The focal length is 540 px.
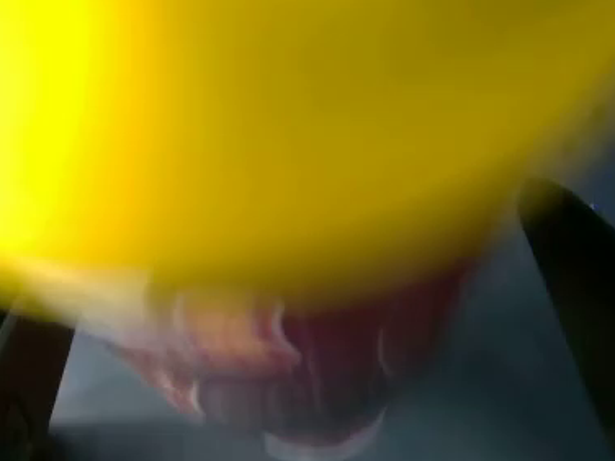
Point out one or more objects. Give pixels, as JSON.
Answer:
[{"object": "can", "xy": [257, 129]}]

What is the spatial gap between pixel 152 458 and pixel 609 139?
212 millimetres

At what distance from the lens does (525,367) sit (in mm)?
224

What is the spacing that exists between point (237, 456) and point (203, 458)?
0.01m

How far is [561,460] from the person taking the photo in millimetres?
209

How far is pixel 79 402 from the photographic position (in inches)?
8.48

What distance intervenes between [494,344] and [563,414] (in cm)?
3.4

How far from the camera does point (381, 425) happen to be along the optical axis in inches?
8.36

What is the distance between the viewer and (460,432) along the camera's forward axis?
212mm

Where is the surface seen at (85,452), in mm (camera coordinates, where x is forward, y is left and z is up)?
(206, 86, -86)

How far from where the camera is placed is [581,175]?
0.757 feet

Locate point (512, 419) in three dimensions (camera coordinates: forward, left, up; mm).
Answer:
(215, -78, -72)

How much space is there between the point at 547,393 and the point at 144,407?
0.522ft

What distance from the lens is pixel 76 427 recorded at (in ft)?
0.69

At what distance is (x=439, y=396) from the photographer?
21.8 cm
